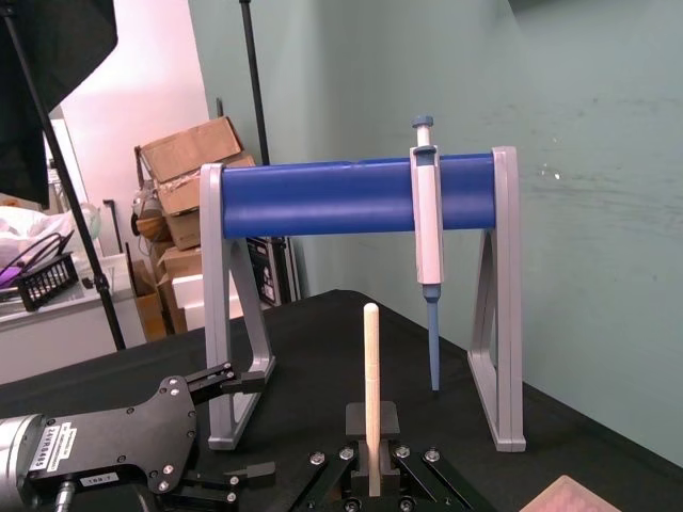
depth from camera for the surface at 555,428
approx. 42.1 cm
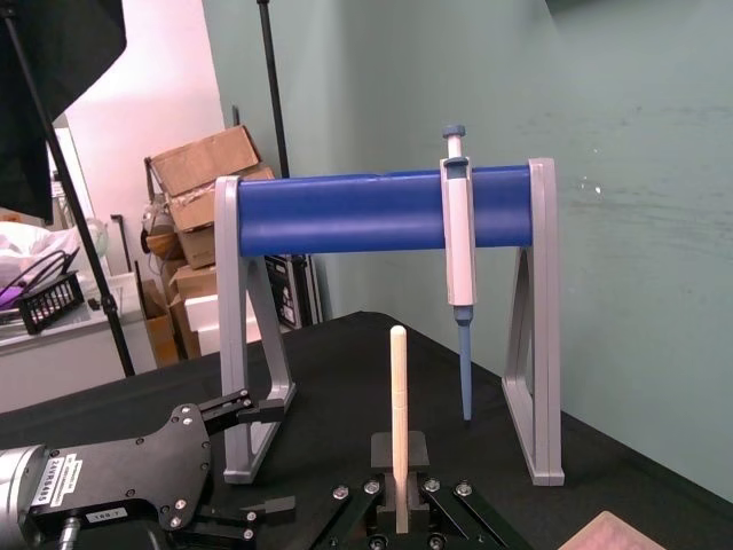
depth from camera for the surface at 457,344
approx. 108.5 cm
